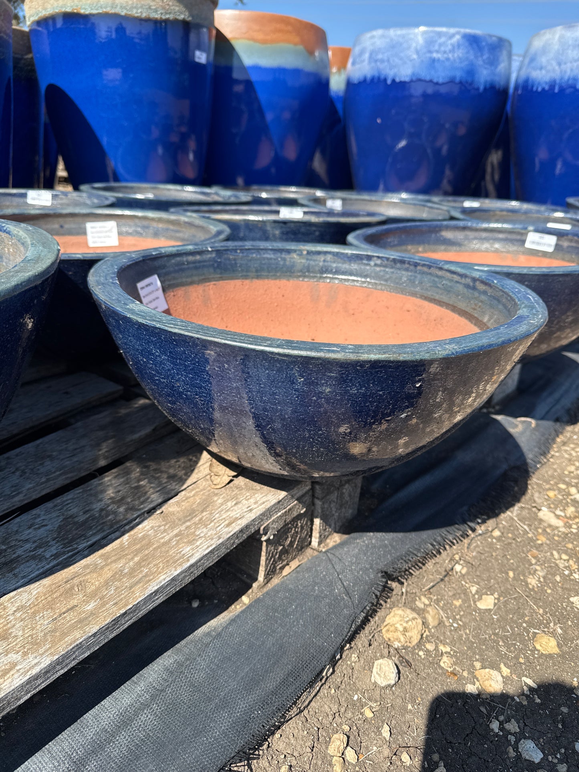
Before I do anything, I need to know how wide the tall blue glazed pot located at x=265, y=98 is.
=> approx. 0.49 meters
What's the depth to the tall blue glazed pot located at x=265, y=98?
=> approx. 3.27 meters
